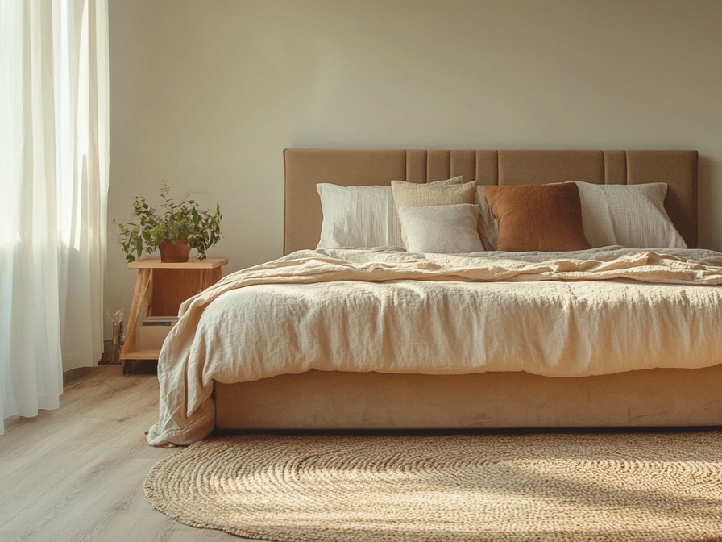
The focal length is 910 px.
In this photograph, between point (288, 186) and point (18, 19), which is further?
point (288, 186)

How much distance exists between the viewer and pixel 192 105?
4.60 metres

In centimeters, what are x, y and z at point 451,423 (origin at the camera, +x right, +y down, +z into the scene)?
(27, 46, 274)

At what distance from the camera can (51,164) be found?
3.57m

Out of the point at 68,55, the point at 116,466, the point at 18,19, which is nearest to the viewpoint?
the point at 116,466

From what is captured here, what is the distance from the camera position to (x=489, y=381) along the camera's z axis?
8.88ft

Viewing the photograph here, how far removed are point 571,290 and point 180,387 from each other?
1.19 metres

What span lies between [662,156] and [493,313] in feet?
7.28

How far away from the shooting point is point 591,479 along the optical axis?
2.26 meters

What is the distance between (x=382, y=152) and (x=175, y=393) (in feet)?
6.90

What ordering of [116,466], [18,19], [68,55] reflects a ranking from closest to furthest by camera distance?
[116,466] < [18,19] < [68,55]

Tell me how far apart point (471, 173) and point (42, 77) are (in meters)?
1.98

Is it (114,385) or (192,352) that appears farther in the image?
(114,385)

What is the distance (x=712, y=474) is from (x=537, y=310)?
672mm

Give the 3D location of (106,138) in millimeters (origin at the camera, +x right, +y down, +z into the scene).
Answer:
(-1131, -596, 4263)

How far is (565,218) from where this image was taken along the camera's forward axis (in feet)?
13.1

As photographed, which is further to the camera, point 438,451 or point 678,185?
point 678,185

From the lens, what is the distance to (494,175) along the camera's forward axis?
14.7 ft

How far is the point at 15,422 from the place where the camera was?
10.4 ft

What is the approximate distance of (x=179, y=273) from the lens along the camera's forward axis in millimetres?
4157

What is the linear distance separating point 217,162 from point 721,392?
9.16 ft

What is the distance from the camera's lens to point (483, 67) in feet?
14.9

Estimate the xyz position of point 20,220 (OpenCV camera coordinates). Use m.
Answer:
(-1.13, -0.17, 3.20)
